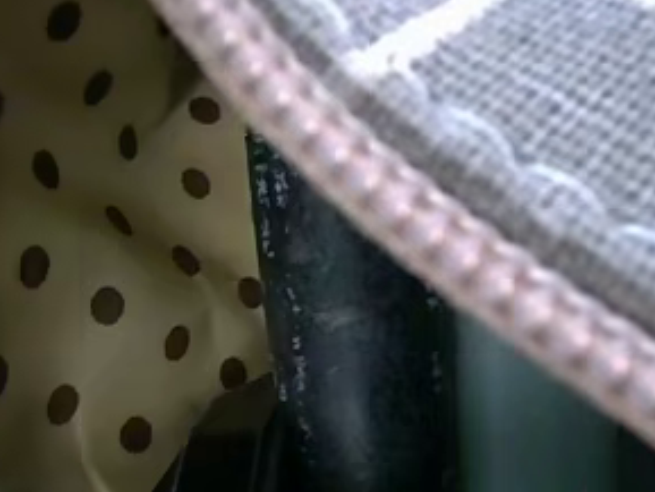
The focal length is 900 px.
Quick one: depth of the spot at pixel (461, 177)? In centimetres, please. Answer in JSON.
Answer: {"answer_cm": 5.4}
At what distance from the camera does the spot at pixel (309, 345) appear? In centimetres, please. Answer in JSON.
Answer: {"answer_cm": 7.3}
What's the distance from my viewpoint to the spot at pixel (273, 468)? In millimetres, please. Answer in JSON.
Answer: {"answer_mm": 71}
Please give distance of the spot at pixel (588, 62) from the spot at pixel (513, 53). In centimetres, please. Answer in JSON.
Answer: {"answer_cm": 0.5}
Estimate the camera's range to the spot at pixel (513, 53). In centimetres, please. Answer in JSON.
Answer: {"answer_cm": 6.2}
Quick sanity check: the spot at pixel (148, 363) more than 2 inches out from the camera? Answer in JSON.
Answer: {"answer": true}
